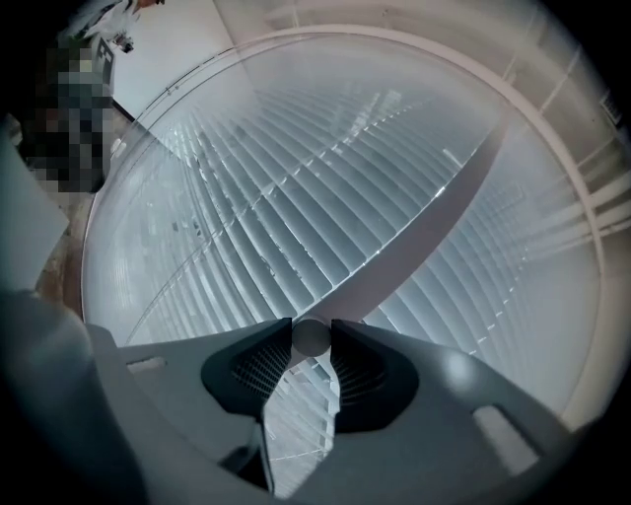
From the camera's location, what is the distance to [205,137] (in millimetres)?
263

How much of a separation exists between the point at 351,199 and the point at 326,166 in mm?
67

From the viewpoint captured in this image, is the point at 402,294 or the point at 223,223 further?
the point at 223,223

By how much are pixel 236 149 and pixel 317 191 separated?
0.198 metres

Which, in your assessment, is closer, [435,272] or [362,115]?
[435,272]

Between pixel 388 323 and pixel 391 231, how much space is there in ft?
0.349

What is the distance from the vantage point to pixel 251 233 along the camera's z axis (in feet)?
0.642

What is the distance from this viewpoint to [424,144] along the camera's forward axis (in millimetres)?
191

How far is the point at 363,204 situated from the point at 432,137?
0.213m

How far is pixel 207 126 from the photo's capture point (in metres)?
0.274

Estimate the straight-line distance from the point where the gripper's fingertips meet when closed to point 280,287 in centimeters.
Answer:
7.5

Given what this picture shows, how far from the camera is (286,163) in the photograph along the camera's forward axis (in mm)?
214

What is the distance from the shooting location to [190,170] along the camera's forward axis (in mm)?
243

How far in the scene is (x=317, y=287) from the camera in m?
0.166

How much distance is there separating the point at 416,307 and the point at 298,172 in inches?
9.38

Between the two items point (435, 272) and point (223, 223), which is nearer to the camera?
point (435, 272)

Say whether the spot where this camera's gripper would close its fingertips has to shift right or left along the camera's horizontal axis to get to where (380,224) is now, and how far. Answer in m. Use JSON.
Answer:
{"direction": "right", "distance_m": 0.086}

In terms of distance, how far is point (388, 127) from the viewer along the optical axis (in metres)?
0.207

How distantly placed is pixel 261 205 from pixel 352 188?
12.9 centimetres

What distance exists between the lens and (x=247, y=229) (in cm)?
19.8

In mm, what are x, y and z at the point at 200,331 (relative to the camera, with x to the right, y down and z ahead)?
(-172, 125, 176)

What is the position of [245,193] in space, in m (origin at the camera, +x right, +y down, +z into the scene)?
(-0.108, -0.086, 0.212)

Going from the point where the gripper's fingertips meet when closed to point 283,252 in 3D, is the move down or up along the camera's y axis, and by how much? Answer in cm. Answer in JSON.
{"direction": "up", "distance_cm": 4.9}

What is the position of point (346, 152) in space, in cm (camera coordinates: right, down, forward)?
(4.9, -14.9, 20.4)

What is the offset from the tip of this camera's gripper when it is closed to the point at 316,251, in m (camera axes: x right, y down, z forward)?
(0.010, -0.051, 0.070)
